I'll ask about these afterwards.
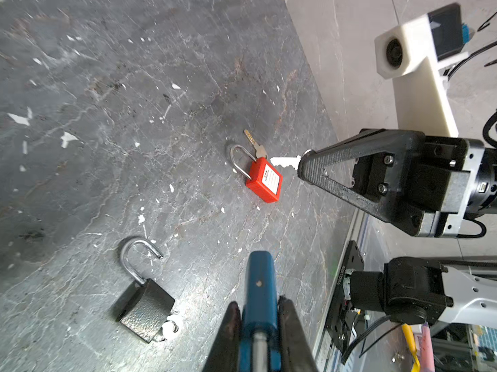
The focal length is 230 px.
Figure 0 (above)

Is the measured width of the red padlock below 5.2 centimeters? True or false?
true
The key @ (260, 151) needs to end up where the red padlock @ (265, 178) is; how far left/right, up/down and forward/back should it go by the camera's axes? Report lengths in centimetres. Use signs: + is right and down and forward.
0.6, 3.7, -3.4
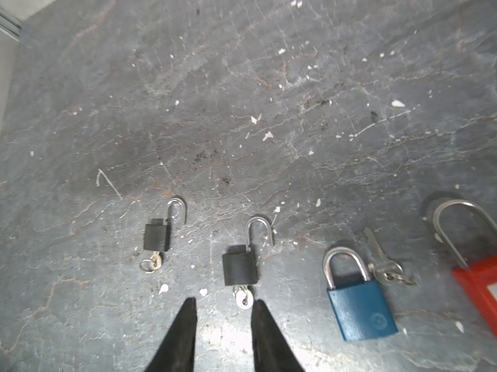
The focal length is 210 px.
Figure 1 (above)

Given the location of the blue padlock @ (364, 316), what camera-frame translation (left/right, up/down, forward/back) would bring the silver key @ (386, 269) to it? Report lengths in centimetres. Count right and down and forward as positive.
-2.4, 3.0, -0.9
